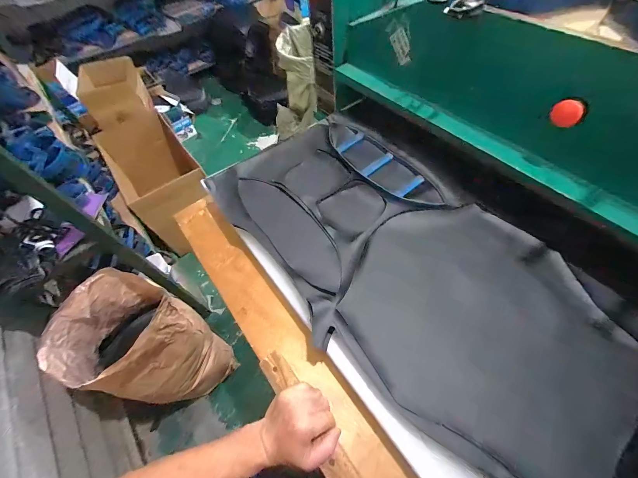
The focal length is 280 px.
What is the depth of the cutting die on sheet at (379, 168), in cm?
64.7
